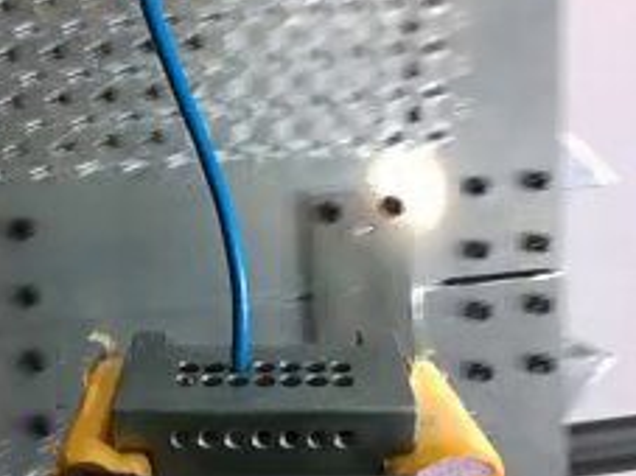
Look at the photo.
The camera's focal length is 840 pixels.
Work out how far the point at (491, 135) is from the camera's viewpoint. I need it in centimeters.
The point at (491, 135) sits about 40.8 cm away.
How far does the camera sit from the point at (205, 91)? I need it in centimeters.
The camera is 37.8 cm from the point at (205, 91).
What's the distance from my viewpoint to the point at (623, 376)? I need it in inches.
Its depth is about 18.8 in.
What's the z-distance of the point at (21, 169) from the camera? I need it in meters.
Roughly 0.365 m from the viewpoint.
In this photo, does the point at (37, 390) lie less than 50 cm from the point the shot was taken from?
yes
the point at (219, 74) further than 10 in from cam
yes
